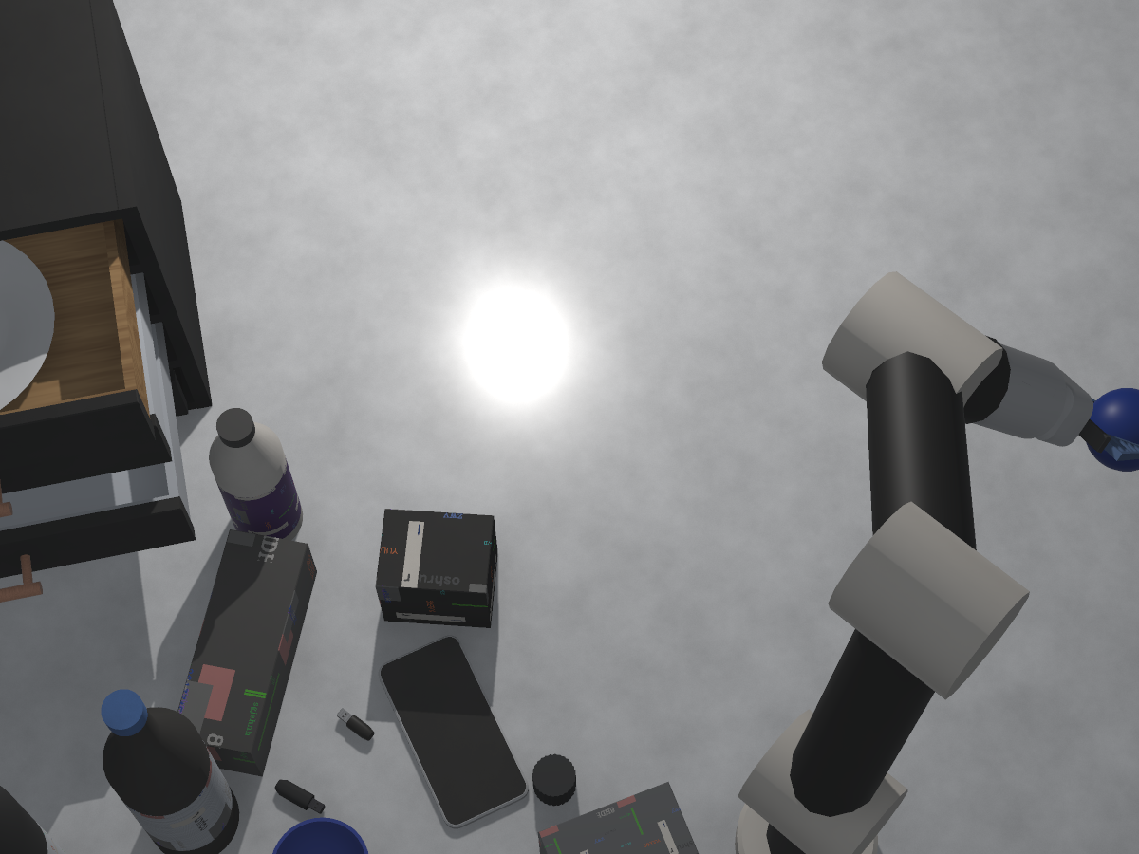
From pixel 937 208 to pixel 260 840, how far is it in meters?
0.861

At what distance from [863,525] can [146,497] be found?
627mm

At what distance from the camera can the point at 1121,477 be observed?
1915 mm

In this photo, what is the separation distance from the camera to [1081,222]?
2027 millimetres

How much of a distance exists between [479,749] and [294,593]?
0.672ft

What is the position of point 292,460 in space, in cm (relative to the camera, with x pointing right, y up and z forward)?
(-25.0, -3.0, 193.2)

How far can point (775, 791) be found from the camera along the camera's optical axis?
1.598 meters

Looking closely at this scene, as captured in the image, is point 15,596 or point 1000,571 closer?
point 1000,571

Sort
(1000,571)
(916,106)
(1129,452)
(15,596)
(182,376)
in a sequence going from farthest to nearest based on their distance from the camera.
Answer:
1. (916,106)
2. (182,376)
3. (15,596)
4. (1129,452)
5. (1000,571)

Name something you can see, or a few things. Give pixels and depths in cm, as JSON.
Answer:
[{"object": "box", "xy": [437, 567], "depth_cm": 179.4}]

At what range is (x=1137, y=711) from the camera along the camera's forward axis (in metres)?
1.823

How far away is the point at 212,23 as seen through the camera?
213.7 centimetres

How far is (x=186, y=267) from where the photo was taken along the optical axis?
1967 mm

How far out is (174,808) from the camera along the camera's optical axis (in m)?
1.634

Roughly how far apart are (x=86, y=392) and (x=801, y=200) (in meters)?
0.733

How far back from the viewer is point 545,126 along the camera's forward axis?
2080 millimetres

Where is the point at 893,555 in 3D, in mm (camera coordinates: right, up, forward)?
(205, -81, 1351)

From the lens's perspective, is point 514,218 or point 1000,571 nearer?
point 1000,571
